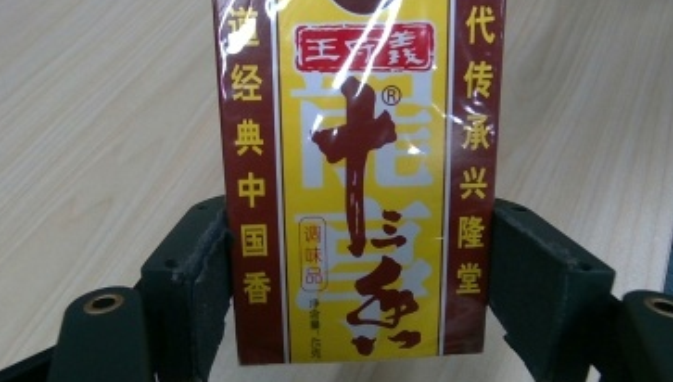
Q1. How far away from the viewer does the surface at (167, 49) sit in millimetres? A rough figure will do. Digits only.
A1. 264

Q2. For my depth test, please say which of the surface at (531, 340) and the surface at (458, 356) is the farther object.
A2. surface at (458, 356)

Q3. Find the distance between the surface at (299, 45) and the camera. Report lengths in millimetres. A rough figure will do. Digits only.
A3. 77

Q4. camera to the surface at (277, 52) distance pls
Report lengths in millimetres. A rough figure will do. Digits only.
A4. 77

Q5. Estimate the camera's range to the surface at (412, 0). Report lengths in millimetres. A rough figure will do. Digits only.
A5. 79

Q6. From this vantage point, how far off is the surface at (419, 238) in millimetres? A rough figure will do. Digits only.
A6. 85

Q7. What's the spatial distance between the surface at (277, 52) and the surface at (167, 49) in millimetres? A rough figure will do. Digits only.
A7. 222

